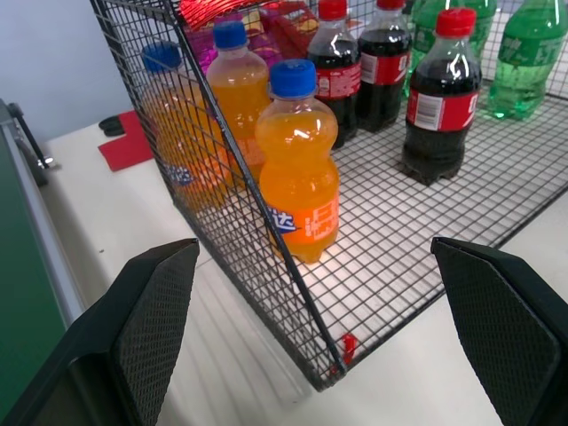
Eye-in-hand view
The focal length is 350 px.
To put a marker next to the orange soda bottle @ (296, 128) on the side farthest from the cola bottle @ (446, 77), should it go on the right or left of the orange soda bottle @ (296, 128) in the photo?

left

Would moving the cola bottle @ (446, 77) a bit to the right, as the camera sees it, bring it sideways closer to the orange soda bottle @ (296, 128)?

no

